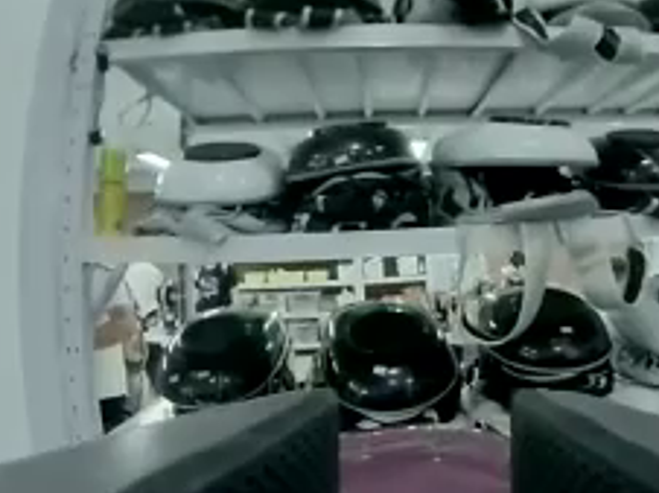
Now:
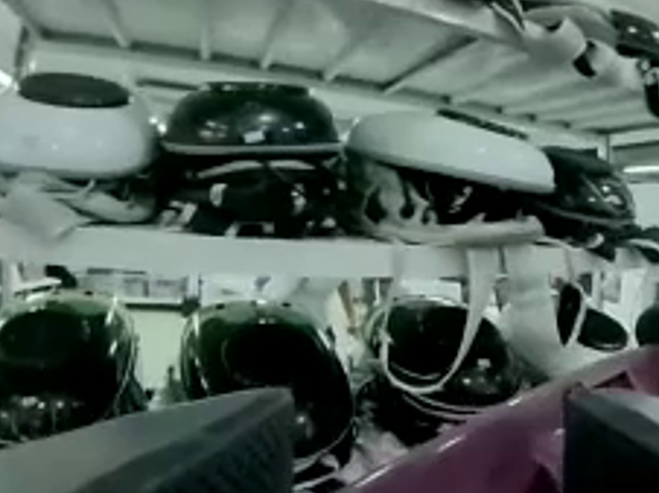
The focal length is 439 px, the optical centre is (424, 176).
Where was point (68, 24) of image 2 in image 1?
[213, 110]
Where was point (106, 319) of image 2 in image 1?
[265, 323]
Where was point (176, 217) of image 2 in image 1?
[298, 224]
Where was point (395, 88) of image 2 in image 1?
[479, 109]
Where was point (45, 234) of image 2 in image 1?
[210, 241]
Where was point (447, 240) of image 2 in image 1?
[501, 217]
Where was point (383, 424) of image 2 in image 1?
[491, 396]
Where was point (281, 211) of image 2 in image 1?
[368, 211]
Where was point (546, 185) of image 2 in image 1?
[590, 162]
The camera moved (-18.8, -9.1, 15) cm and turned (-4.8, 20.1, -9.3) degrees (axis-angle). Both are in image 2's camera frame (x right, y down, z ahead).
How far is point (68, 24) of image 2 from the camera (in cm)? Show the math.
Match in image 1: (213, 110)
Lens distortion: too large to triangulate
Estimated depth ≈ 82.6 cm
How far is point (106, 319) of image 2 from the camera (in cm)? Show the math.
Match in image 1: (265, 323)
Lens distortion: too large to triangulate
Estimated depth ≈ 76.6 cm
